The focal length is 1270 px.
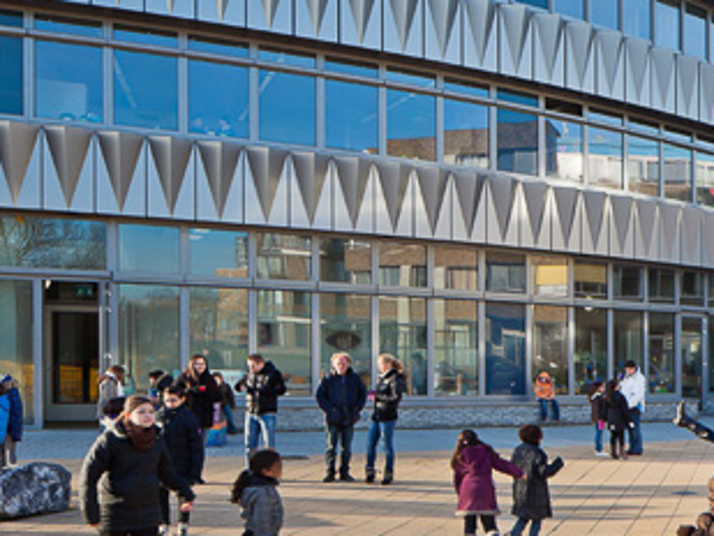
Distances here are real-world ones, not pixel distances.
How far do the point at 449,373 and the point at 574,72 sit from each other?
7.66m

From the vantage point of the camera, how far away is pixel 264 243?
26.3m

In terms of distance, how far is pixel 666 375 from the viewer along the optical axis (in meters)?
34.2

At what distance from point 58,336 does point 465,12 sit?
36.7 feet

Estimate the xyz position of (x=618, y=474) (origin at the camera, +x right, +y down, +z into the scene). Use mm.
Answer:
(4038, 3188, 19872)

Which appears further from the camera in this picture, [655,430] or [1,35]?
[655,430]

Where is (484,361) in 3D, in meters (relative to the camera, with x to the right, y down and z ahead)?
(2.96, 2.17, 29.75)

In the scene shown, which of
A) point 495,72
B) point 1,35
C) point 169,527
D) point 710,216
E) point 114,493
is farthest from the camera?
point 710,216

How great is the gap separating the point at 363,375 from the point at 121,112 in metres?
7.76

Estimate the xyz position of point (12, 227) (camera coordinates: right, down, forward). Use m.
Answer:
(-6.45, -0.76, 23.80)

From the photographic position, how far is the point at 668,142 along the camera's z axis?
33.2 m

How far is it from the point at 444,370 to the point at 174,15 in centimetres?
1026

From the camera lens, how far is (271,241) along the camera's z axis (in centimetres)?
2633

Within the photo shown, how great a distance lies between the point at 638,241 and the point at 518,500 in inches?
808

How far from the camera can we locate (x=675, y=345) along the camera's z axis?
34.3 m

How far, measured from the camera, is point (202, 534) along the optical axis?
13.5 m

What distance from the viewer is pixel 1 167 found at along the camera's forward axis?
2311 cm

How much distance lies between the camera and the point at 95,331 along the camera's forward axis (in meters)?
24.9

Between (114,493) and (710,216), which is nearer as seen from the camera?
(114,493)

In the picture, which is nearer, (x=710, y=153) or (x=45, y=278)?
(x=45, y=278)

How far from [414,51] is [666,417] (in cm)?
1281

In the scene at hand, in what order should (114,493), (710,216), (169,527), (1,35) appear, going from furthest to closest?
(710,216) → (1,35) → (169,527) → (114,493)

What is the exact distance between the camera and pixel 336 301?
27.4m
